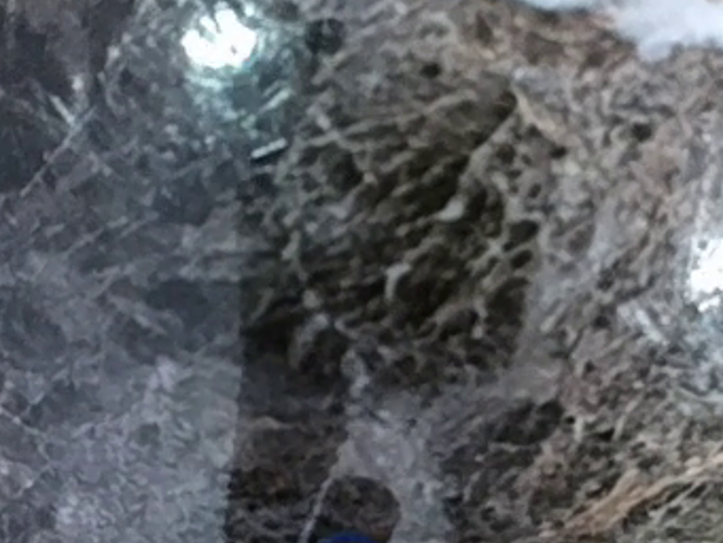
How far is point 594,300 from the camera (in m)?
0.069

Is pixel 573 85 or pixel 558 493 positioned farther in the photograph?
pixel 558 493

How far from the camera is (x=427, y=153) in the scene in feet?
0.210

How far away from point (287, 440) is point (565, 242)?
0.039 metres

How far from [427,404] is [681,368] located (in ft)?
0.091

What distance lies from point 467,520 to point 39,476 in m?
0.059

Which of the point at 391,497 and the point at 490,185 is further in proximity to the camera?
the point at 391,497

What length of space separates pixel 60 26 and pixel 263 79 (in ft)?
0.068

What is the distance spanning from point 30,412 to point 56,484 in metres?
0.013

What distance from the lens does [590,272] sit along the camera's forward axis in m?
0.068

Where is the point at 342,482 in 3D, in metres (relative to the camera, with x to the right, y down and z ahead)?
(-0.002, 0.025, 0.085)

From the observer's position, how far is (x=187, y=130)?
66 millimetres

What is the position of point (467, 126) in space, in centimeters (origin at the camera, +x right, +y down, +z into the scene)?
(0.9, -1.3, 6.2)

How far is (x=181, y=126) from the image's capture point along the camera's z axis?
6.6 centimetres

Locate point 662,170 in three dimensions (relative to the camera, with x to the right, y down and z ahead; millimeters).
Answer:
(27, -9, 62)

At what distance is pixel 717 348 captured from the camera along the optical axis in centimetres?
7.0

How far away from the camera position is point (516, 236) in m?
0.067

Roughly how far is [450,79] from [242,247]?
1.03 inches

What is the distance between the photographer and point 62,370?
0.083m

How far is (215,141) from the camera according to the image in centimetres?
6.6
